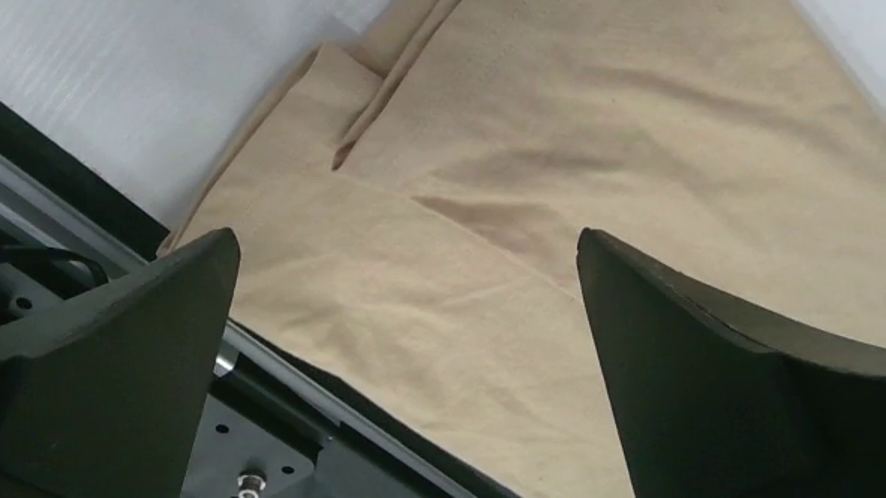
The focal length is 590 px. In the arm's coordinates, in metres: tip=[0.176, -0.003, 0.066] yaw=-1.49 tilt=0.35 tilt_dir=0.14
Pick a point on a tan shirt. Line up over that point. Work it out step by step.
Tan shirt: at (603, 150)
Spot straight below the gripper: (400, 151)
Offset right in the picture ≈ 0.069 m
Offset up in the picture ≈ 0.000 m
Picture right, in the arm's axes = (cos(yaw), sin(yaw)) = (cos(-1.49), sin(-1.49)) = (0.081, -0.997)
Picture up, in the arm's axes = (-sin(yaw), cos(yaw)) = (0.997, 0.081)
Move = offset right × picture right + offset up × picture up = 0.069 × (0.081, -0.997) + 0.000 × (0.997, 0.081) = (0.006, -0.069) m
Goal = tip + move = (0.176, -0.003) + (0.006, -0.069) = (0.182, -0.072) m
Length of the move = √(0.006² + (-0.069)²) = 0.069 m
Lined up before moving (within 0.02 m)? 0.069 ≥ 0.02, so no
